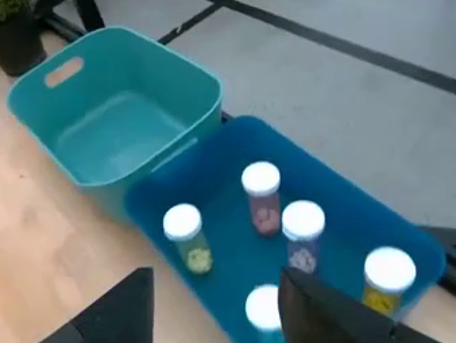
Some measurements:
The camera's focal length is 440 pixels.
- In a mirrored, selfie-style preview of this shot, which way from the white cap at (301, 214) is the bottle at (181, 220): right or left?
- Right
- Someone facing the camera is told to glance toward the white cap at (301, 214). With 12 o'clock straight ahead, should they glance nearer 3 o'clock or 9 o'clock?
- 9 o'clock
- Suppose the image is mirrored so that its top and bottom trade places. Is the teal bin at (115, 104) then on the left or right side?
- Left
